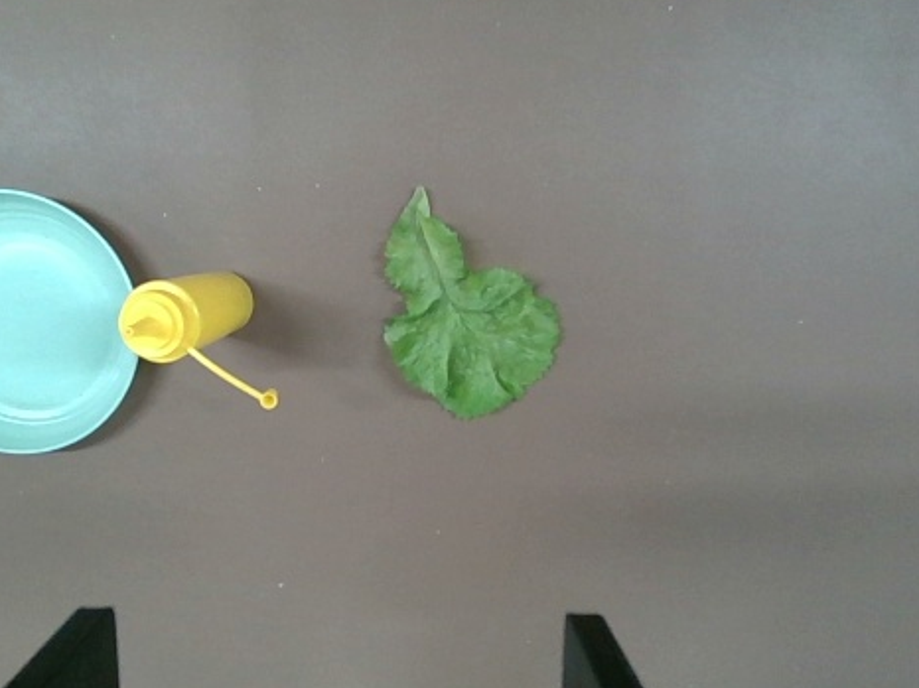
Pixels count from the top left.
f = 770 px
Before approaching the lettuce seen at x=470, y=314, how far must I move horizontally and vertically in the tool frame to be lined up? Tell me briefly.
Move 6.8cm right and 4.1cm up.
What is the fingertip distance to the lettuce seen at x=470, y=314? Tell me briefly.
About 41.3cm straight-line.
